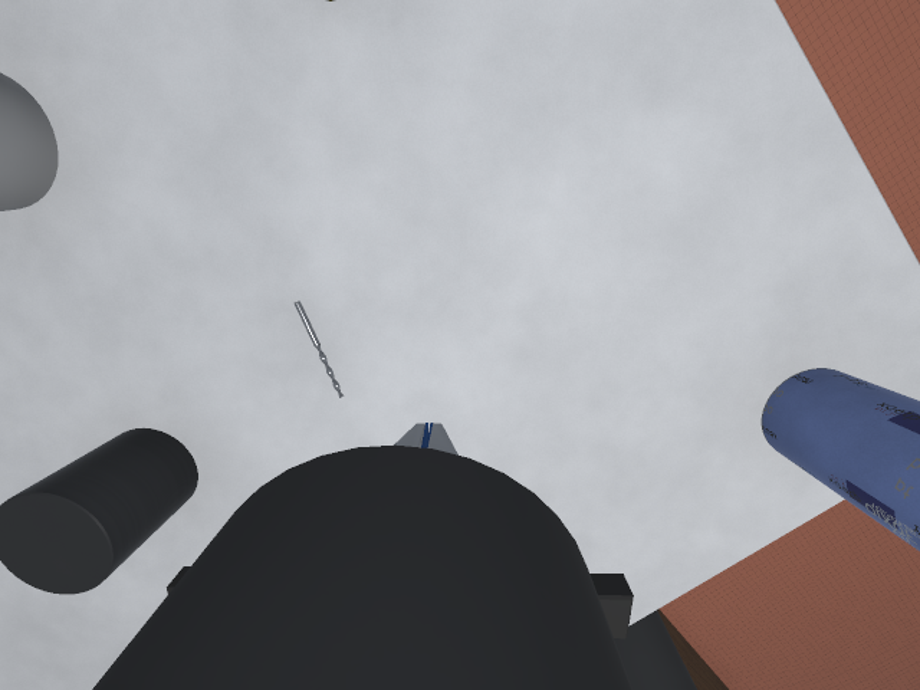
Q1. From where this photo was taken, how far away is the drill bit at column 316, row 345 (centimeters)?
A1. 22.4 centimeters

Q2. From where this photo was taken, how far away is the cylinder at column 95, row 511 (centimeters)?
A2. 18.6 centimeters

Q3. From where this photo was taken, how far away is the surface at column 371, row 404 (centimeters)?
A3. 23.6 centimeters

